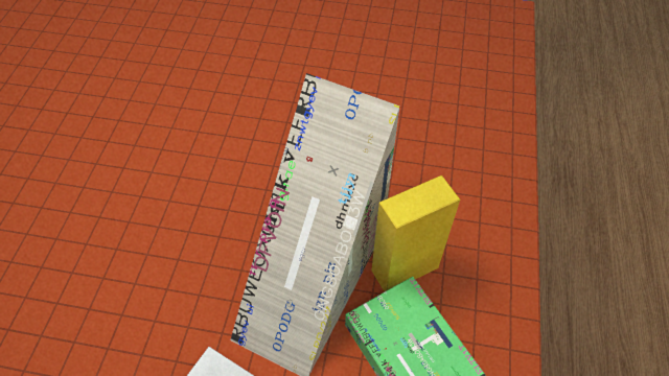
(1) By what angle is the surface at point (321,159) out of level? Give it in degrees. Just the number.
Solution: 49
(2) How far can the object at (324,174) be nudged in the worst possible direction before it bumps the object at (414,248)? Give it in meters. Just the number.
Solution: 0.006
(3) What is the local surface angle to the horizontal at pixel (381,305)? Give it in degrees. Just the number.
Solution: 0
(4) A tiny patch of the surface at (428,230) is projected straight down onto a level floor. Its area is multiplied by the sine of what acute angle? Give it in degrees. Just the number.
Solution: 0
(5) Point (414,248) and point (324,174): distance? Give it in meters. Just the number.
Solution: 0.091
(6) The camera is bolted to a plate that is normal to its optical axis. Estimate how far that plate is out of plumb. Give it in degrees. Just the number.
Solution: 55
